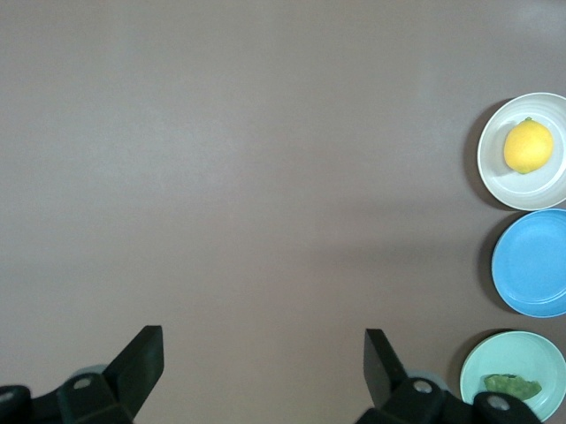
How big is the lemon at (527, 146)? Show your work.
Physical size ≈ 7.4 cm
Opposite edges: (510, 130), (544, 163)
Apparent size = √((544 − 510)² + (163 − 130)²) = 47 px
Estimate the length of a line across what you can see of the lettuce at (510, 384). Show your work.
Physical size ≈ 10.2 cm
Opposite edges: (484, 377), (538, 392)
Apparent size = √((538 − 484)² + (392 − 377)²) = 56 px
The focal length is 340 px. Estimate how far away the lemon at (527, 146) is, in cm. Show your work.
Distance from the camera = focal length × physical size ÷ apparent size = 340 × 7.4 ÷ 47 = 53.5 cm
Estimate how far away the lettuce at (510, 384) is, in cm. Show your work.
Distance from the camera = focal length × physical size ÷ apparent size = 340 × 10.2 ÷ 56 = 61.9 cm
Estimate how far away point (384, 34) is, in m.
0.57
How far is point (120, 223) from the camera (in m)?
0.60
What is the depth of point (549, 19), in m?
0.57
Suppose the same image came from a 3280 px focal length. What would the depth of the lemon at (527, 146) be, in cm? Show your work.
Distance from the camera = focal length × physical size ÷ apparent size = 3280 × 7.4 ÷ 47 = 516.4 cm
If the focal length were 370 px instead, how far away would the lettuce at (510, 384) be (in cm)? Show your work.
Distance from the camera = focal length × physical size ÷ apparent size = 370 × 10.2 ÷ 56 = 67.4 cm
